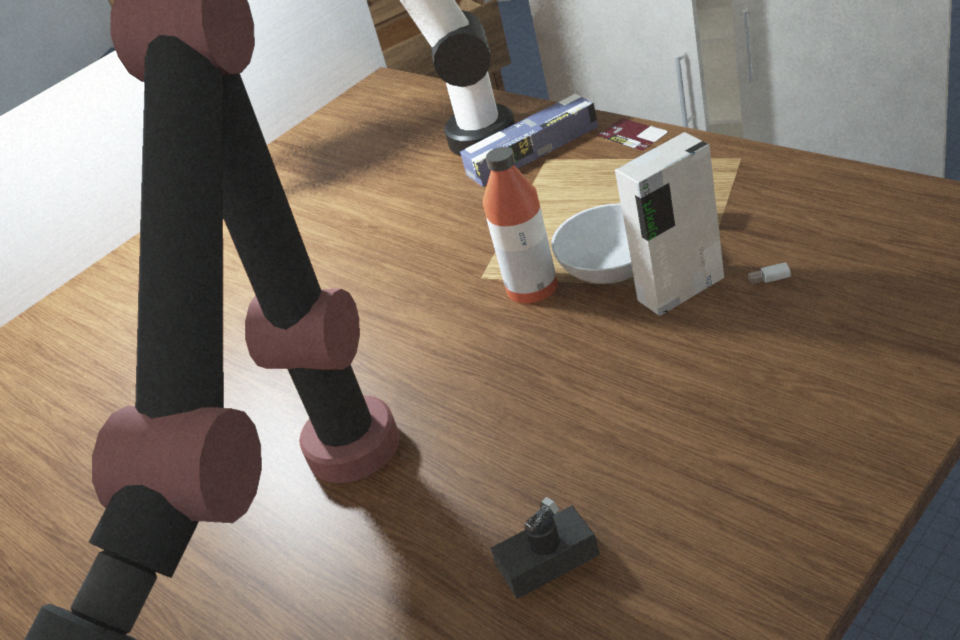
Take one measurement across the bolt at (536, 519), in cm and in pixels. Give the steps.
Actual span ~ 3.3 cm
Endpoints: (527, 529), (554, 502)
Apparent span = sqrt((554 - 527)**2 + (529 - 502)**2) = 38 px
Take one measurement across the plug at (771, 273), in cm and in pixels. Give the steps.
Actual span ~ 4.5 cm
Endpoints: (749, 279), (789, 269)
Apparent span = sqrt((789 - 749)**2 + (279 - 269)**2) = 41 px
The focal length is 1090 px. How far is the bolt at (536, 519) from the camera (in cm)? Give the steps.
Distance from the camera = focal length * actual span / apparent span = 1090 * 3.3 / 38 = 94.7 cm
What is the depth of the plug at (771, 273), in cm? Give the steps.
Distance from the camera = focal length * actual span / apparent span = 1090 * 4.5 / 41 = 119.6 cm
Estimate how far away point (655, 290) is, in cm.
118.5
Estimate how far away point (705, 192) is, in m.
1.16
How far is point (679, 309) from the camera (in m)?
1.21
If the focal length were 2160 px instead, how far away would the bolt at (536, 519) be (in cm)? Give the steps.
Distance from the camera = focal length * actual span / apparent span = 2160 * 3.3 / 38 = 187.6 cm
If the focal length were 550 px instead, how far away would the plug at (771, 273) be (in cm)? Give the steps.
Distance from the camera = focal length * actual span / apparent span = 550 * 4.5 / 41 = 60.4 cm
